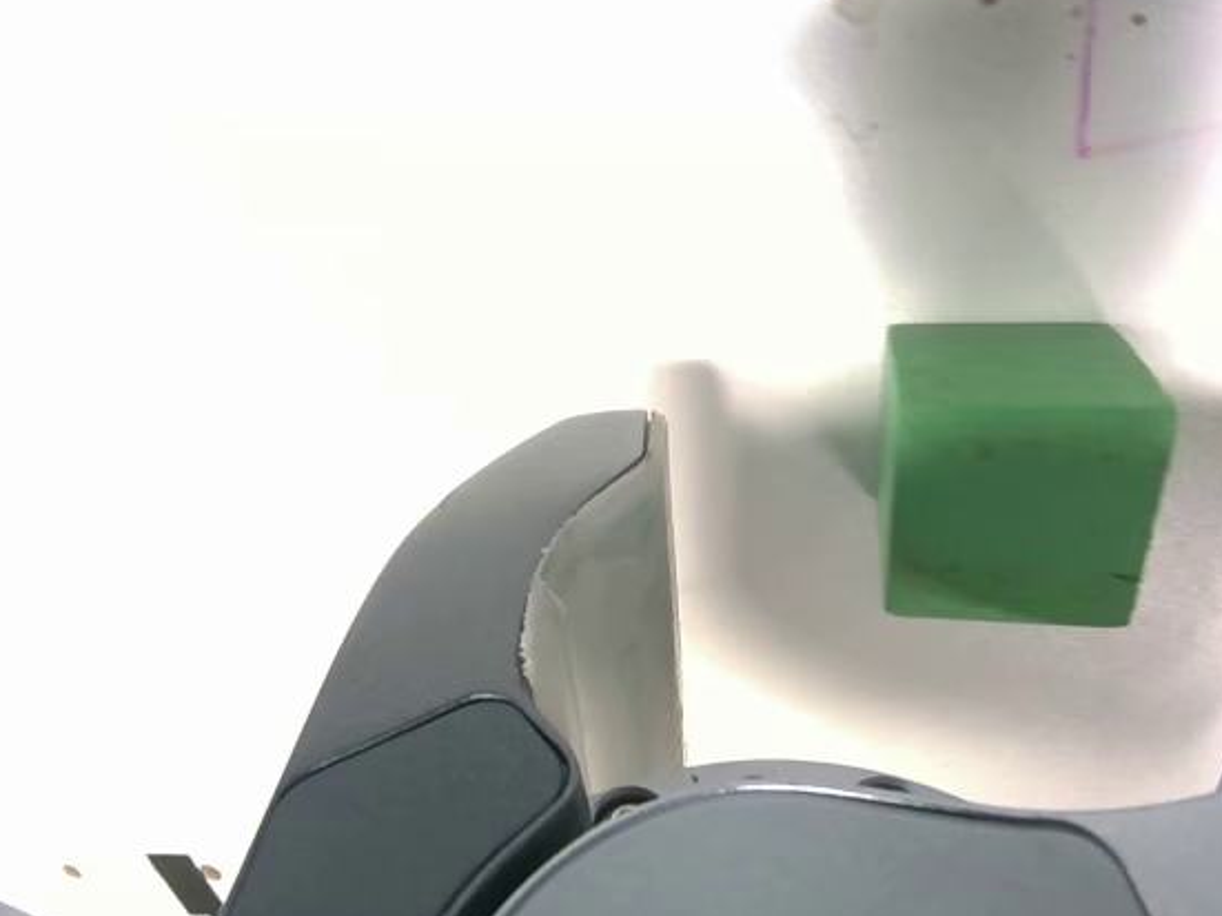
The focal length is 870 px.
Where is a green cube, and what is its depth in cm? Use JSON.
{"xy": [1027, 433], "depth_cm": 12.5}
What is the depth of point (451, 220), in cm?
16.8
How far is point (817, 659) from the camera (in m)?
0.205
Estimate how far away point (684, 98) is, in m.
0.149
